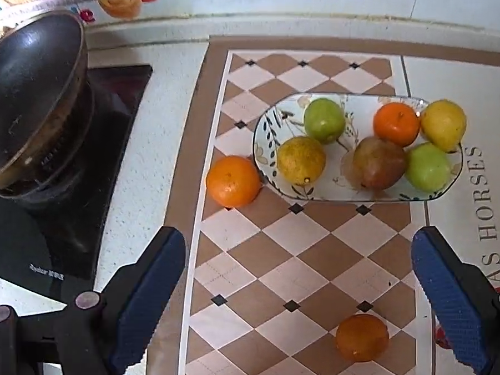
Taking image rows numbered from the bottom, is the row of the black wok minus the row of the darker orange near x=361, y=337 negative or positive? positive
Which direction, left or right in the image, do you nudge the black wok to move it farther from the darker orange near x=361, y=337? left
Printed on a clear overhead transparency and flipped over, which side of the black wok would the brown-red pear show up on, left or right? left
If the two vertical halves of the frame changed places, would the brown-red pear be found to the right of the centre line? no
